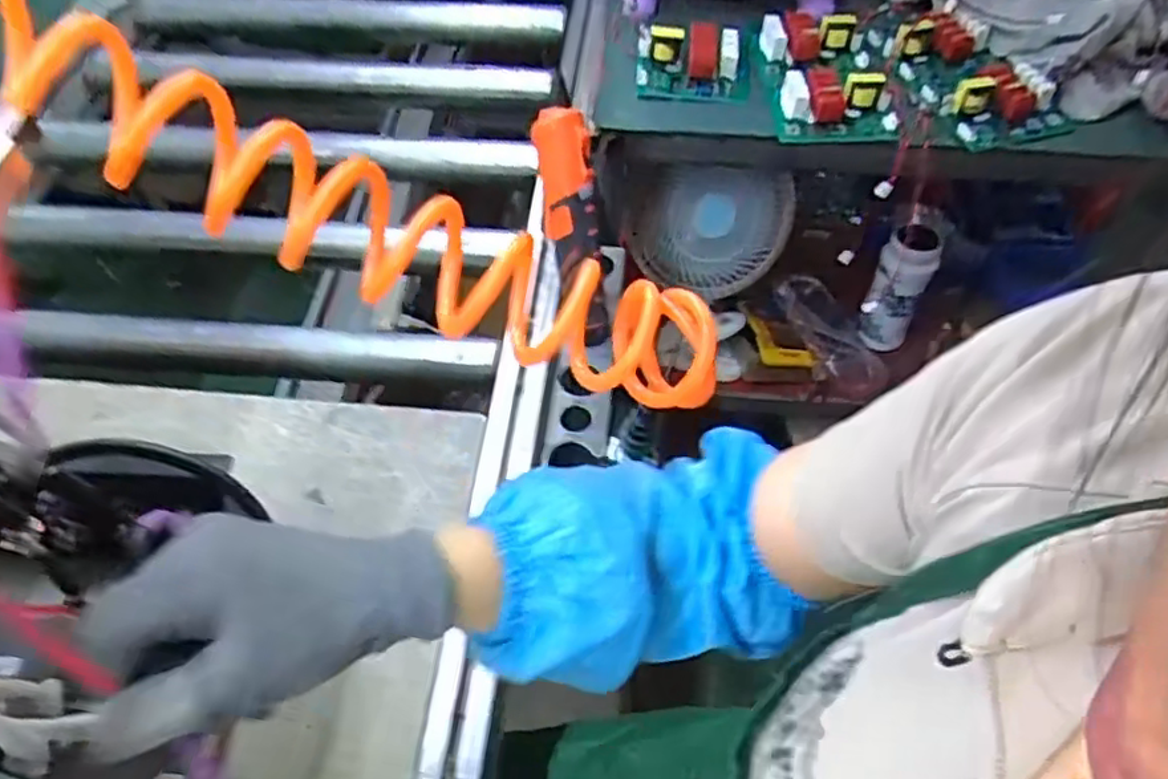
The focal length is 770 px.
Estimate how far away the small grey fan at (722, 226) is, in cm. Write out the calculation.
Edge pixels: (627, 227), (793, 227)
True size: about 20.7 cm
Size in the image = 793 - 627 = 166 px
Distance = focal length * true size / size in the image = 770 * 20.7 / 166 = 96.0 cm
